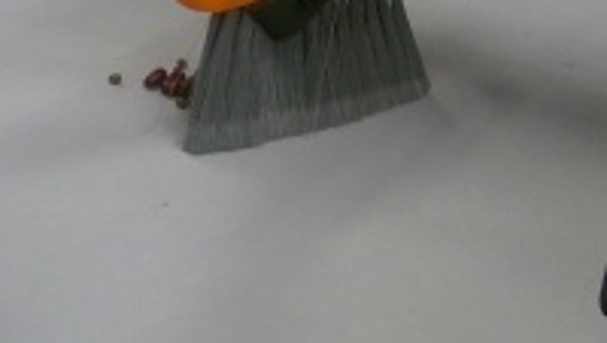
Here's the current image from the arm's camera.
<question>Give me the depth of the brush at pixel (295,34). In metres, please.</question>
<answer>0.298 m</answer>
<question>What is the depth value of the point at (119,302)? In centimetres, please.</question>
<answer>21.0 cm</answer>
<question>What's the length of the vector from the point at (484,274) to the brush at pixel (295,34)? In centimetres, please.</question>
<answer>12.8 cm</answer>
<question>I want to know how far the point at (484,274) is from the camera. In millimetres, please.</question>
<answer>265 mm</answer>
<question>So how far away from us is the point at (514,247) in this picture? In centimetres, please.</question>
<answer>28.2 cm</answer>
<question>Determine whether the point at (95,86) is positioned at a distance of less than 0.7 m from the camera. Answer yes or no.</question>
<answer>yes</answer>
